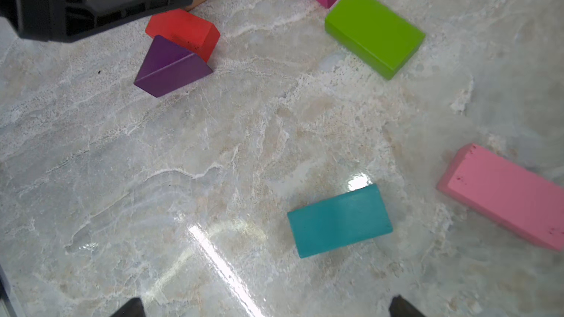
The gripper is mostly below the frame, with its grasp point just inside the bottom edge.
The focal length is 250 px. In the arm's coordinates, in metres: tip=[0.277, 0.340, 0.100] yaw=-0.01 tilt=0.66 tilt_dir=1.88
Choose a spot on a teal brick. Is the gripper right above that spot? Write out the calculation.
Teal brick: pixel (338, 220)
Going straight down, the gripper lands at: (300, 264)
Error right in the image ≈ 0.027 m
Error up in the image ≈ 0.030 m
Image right, in the arm's axes = (cos(yaw), sin(yaw)) = (cos(-0.01), sin(-0.01)) = (1.000, -0.010)
Image up, in the arm's axes = (-sin(yaw), cos(yaw)) = (0.010, 1.000)
Move = error right · image right + error up · image up = 0.027 · (1.000, -0.010) + 0.030 · (0.010, 1.000) = (0.027, 0.030) m
New position = tip + move = (0.277, 0.340) + (0.027, 0.030) = (0.304, 0.370) m
Length of the move = √(0.027² + 0.030²) = 0.040 m
Lined up (within 0.02 m)? 0.040 ≥ 0.02, so no
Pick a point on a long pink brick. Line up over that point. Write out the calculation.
Long pink brick: pixel (513, 196)
Going straight down, the gripper lands at: (300, 264)
Error right in the image ≈ 0.123 m
Error up in the image ≈ 0.044 m
Image right, in the arm's axes = (cos(yaw), sin(yaw)) = (cos(-0.01), sin(-0.01)) = (1.000, -0.010)
Image up, in the arm's axes = (-sin(yaw), cos(yaw)) = (0.010, 1.000)
Move = error right · image right + error up · image up = 0.123 · (1.000, -0.010) + 0.044 · (0.010, 1.000) = (0.123, 0.043) m
New position = tip + move = (0.277, 0.340) + (0.123, 0.043) = (0.400, 0.383) m
Length of the move = √(0.123² + 0.043²) = 0.130 m
Lined up before moving (within 0.02 m)? 0.130 ≥ 0.02, so no
